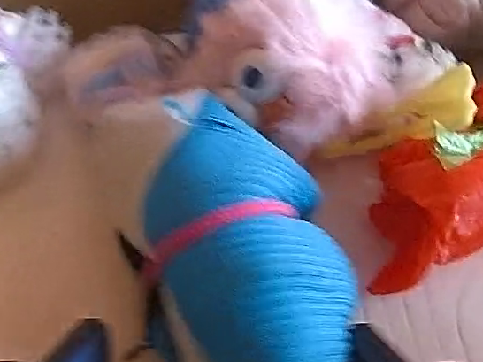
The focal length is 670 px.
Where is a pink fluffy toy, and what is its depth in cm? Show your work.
Position in the image: (297, 47)
Edges: (217, 0), (373, 113)
Span in the image = √((373 - 217)² + (113 - 0)²) = 193 px
Real span ≈ 5.5 cm
Depth = focal length · real span / span in the image = 670 · 5.5 / 193 = 19.1 cm
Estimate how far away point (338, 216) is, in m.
0.201
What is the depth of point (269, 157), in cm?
16.1
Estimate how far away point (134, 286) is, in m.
0.190
